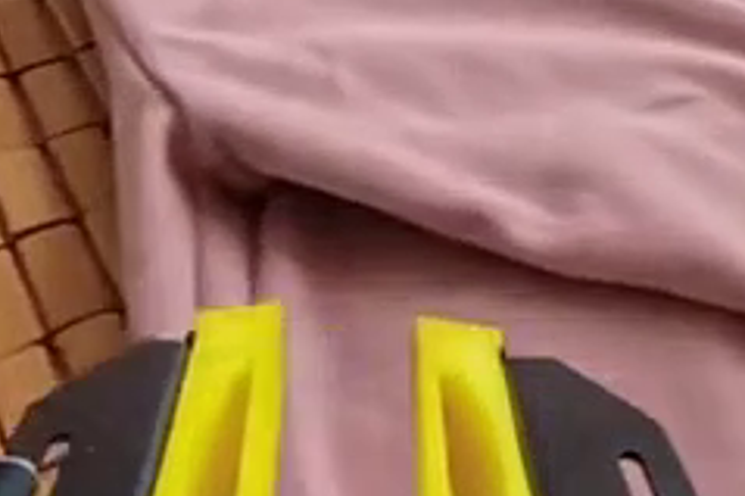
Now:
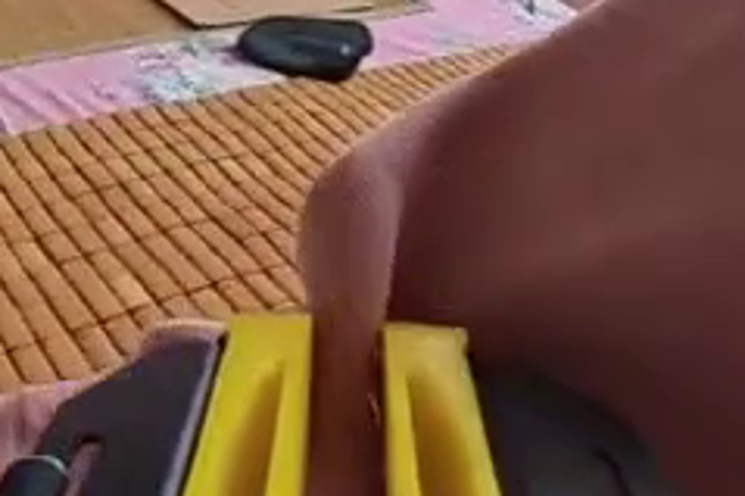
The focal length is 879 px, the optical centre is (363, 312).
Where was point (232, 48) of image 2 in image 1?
out of view
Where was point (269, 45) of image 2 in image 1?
out of view
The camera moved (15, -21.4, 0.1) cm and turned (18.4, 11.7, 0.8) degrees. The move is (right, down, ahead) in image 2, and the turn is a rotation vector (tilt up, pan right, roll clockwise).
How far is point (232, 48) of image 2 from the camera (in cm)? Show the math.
In image 1: out of view, so can't triangulate
Estimated depth: about 92.6 cm
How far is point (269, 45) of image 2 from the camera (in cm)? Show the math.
In image 1: out of view, so can't triangulate
Estimated depth: about 93.2 cm
